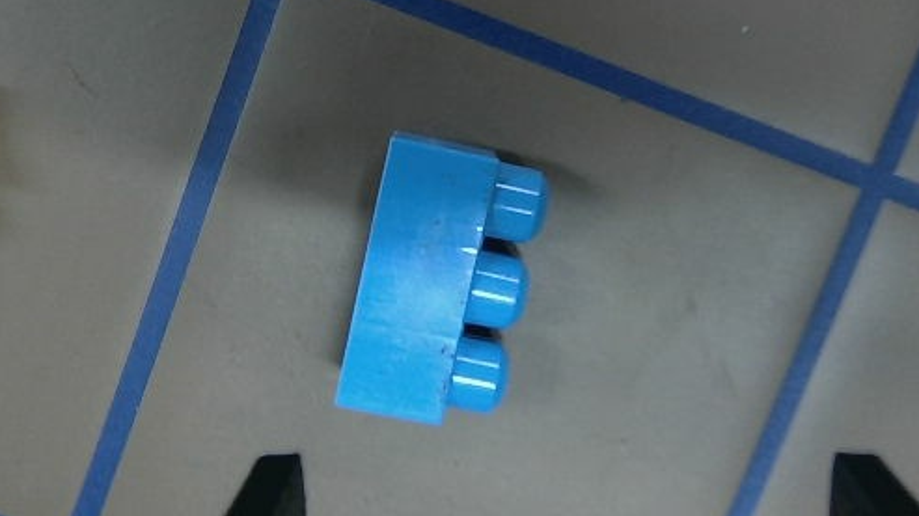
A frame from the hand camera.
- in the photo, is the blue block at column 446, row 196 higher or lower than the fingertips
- Higher
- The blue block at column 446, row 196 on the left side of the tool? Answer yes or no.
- Yes
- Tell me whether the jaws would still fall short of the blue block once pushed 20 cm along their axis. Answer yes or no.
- No
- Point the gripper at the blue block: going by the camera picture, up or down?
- Up
